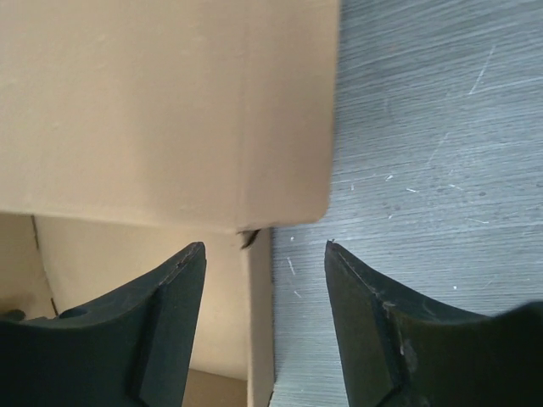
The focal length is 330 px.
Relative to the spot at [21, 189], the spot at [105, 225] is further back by 2.4 inches.
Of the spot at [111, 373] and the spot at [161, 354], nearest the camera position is the spot at [111, 373].
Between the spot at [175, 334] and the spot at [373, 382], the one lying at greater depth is the spot at [175, 334].
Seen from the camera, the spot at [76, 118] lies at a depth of 9.5 inches.
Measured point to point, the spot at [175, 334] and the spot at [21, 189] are 8.9 inches apart.
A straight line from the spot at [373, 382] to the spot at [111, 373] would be 2.3 inches long.
